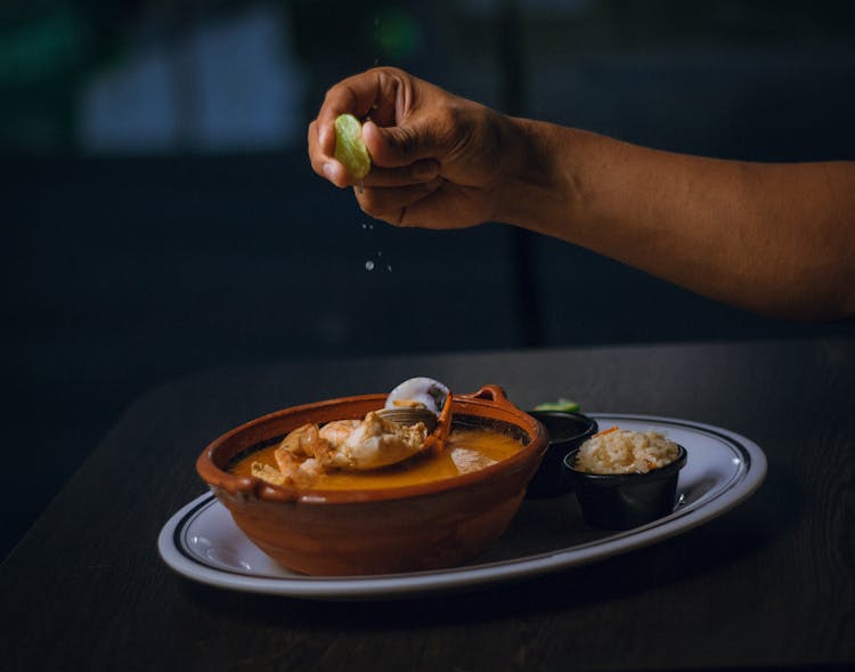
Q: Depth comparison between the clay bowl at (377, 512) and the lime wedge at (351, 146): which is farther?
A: the lime wedge
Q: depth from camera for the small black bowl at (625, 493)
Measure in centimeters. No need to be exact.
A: 89 cm
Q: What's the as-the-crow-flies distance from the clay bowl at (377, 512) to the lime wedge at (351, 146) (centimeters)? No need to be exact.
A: 28 cm
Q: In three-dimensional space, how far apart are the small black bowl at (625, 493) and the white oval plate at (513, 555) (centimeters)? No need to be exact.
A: 7 cm
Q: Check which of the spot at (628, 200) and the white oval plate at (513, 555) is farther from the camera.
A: the spot at (628, 200)
